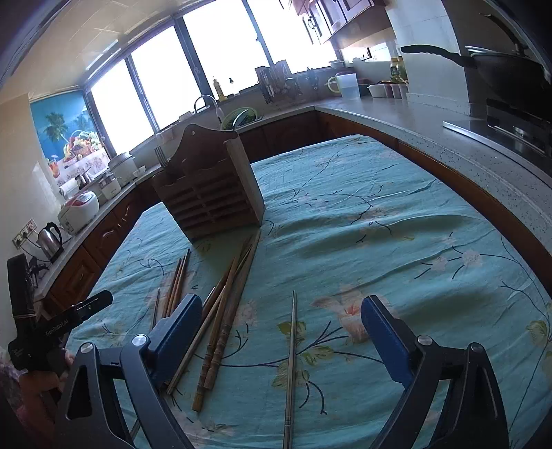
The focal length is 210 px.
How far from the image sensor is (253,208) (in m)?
0.311

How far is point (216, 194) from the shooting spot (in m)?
0.298

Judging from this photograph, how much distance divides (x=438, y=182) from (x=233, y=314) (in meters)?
0.354

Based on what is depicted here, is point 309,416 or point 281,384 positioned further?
point 281,384

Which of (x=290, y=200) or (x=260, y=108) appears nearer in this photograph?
(x=290, y=200)

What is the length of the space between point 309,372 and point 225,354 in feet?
0.271

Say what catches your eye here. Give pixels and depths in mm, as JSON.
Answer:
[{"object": "wooden chopsticks", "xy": [227, 311], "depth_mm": 212}, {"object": "single metal chopstick", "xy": [292, 352], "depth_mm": 159}]

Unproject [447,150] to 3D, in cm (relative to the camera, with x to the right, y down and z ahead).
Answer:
(26.3, -13.6, 23.6)

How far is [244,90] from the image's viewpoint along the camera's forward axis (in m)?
1.524

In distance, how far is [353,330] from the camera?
0.157 m

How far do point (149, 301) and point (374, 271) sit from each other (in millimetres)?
311

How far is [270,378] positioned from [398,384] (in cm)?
10.1

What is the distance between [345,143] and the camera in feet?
1.653

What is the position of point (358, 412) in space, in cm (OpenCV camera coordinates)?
(5.4, 12.2, 10.3)

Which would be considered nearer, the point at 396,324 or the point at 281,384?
the point at 396,324

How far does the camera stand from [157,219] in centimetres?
53.6

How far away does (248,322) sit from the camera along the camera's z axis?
0.648 ft

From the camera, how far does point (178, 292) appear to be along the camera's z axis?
261mm
